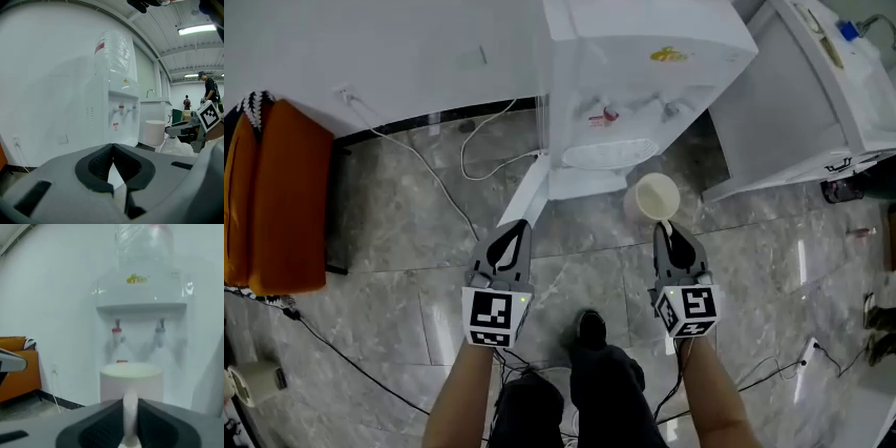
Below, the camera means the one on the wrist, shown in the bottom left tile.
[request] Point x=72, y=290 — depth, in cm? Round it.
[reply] 90cm.
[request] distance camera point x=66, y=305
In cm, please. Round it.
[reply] 92cm.
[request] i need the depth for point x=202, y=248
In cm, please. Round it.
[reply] 51cm.
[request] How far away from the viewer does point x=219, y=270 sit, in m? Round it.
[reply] 0.47m.
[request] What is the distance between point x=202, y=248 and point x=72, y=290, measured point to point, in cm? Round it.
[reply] 101cm.
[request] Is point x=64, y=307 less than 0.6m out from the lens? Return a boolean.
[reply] False
